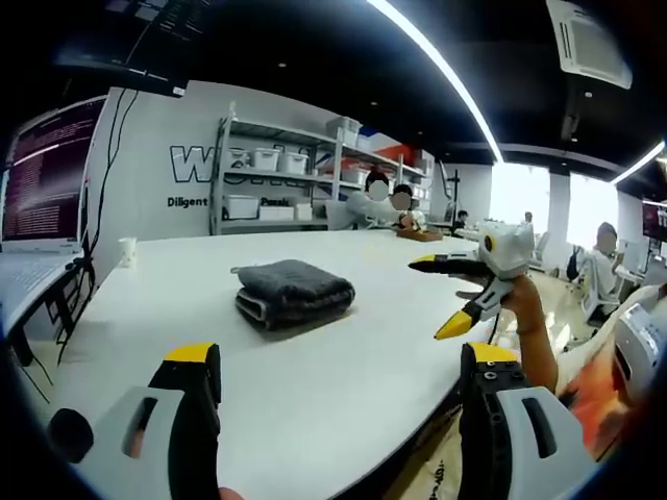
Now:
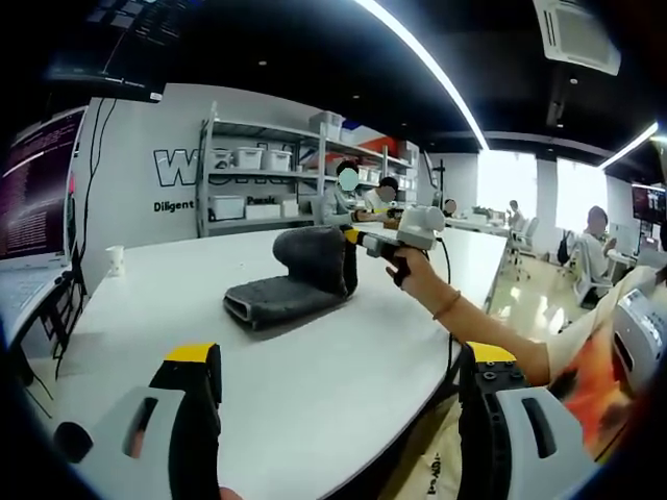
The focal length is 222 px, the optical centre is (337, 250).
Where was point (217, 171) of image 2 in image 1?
[233, 170]
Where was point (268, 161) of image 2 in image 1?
[284, 164]
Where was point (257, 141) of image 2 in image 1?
[274, 142]
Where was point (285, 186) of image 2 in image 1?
[299, 190]
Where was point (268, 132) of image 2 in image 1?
[285, 135]
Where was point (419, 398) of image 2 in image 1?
[428, 405]
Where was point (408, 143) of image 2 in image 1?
[423, 152]
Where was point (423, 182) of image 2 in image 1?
[437, 192]
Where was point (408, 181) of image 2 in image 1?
[422, 191]
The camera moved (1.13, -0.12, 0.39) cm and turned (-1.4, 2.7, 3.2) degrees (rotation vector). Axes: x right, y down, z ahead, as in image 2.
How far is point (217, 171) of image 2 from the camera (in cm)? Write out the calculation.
Match in image 1: (233, 170)
Lens distortion: too large to triangulate
Depth by eye ≈ 185.9 cm
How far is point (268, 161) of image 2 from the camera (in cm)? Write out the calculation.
Match in image 1: (284, 164)
Lens distortion: too large to triangulate
Depth by eye ≈ 226.0 cm
